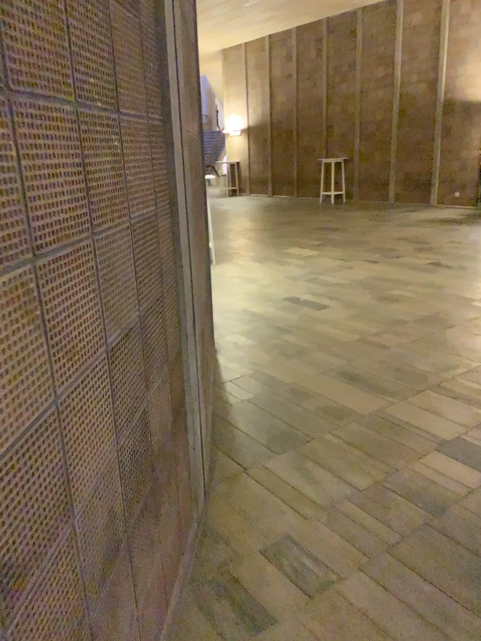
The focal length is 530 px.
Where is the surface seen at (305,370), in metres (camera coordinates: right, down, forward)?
(0.46, 0.40, 3.68)

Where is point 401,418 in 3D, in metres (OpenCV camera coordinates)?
(0.91, 0.59, 3.00)

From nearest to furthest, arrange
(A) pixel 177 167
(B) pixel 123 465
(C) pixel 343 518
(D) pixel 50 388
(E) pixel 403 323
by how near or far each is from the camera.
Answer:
(D) pixel 50 388 → (B) pixel 123 465 → (A) pixel 177 167 → (C) pixel 343 518 → (E) pixel 403 323

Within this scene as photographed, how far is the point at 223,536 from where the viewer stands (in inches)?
84.1

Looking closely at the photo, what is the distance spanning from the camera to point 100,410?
45.4 inches

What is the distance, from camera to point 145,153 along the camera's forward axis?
1.46 m

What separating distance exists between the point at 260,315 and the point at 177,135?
10.3 ft

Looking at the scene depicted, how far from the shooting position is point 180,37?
1.78 metres

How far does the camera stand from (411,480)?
7.99ft

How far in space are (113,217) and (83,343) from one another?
33cm

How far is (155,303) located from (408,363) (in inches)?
104

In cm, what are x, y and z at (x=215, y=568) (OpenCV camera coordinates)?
(-9, 94, 197)

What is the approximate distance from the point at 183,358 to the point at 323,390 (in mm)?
1654

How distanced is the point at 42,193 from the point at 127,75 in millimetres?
576

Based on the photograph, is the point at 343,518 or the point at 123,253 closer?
the point at 123,253

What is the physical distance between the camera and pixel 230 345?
4.14 m

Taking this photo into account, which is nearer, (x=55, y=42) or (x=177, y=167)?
(x=55, y=42)

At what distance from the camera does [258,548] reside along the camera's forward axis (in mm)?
2062

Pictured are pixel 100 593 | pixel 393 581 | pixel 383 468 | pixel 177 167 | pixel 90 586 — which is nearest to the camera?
pixel 90 586

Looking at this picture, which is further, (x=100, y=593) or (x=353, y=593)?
(x=353, y=593)

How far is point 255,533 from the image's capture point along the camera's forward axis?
7.03 feet

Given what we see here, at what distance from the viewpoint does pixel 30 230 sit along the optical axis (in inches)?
33.7

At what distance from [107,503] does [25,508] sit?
0.37 meters
